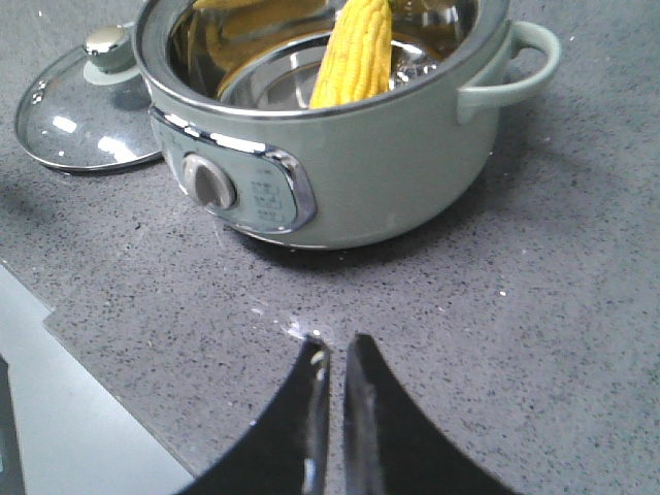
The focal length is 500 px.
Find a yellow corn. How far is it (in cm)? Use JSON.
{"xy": [354, 72], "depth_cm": 33.1}
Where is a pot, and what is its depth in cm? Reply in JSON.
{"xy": [347, 175], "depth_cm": 27.9}
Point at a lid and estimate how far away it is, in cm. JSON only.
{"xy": [80, 116], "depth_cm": 49.5}
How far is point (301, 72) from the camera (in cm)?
44.6
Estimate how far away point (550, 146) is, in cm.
39.8
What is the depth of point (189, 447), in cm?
29.0
